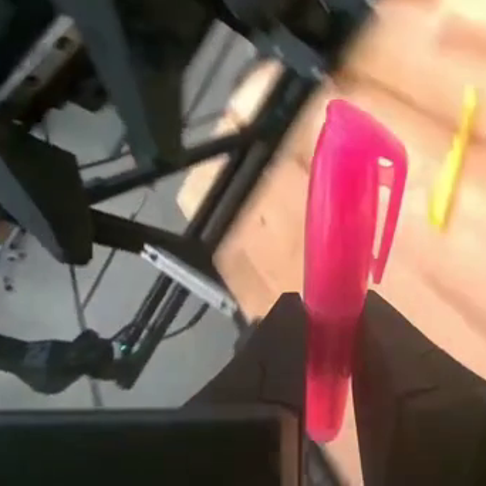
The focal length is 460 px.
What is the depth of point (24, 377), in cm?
65.4
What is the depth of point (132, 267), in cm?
279.4
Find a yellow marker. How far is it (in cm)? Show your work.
Pixel: (445, 182)
Opposite edges: (433, 223), (474, 89)
Size in the image = sqrt((474 - 433)**2 + (223 - 89)**2) = 140 px
Physical size ~ 13.7 cm
Depth = focal length * physical size / size in the image = 460 * 13.7 / 140 = 45.0 cm
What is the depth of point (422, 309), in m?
0.43
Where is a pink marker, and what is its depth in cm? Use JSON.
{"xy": [338, 265], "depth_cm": 8.4}
